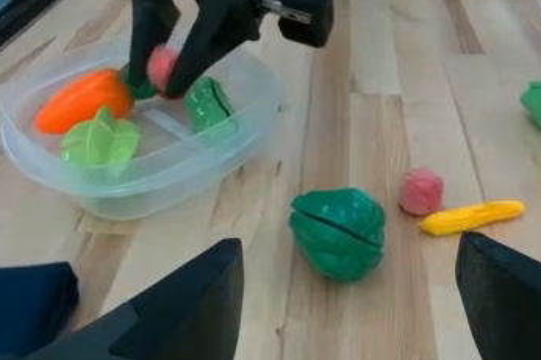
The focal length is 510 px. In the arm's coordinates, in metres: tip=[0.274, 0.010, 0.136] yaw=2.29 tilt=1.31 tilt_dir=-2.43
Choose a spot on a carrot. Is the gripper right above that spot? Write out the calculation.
Carrot: at (99, 91)
Where the gripper would land: below the image
Offset right in the image: about -0.157 m
Offset up in the image: about 0.257 m
Image right, in the arm's axes = (cos(yaw), sin(yaw)) = (cos(2.29), sin(2.29)) = (-0.659, 0.752)
Image up, in the arm's axes = (-sin(yaw), cos(yaw)) = (-0.752, -0.659)
Move = offset right * image right + offset up * image up = -0.157 * (-0.659, 0.752) + 0.257 * (-0.752, -0.659) = (-0.090, -0.287) m
Target = tip + move = (0.274, 0.010) + (-0.090, -0.287) = (0.184, -0.277) m
Length of the move = sqrt((-0.090)^2 + (-0.287)^2) = 0.301 m
Lined up (within 0.02 m)? 0.301 >= 0.02, so no
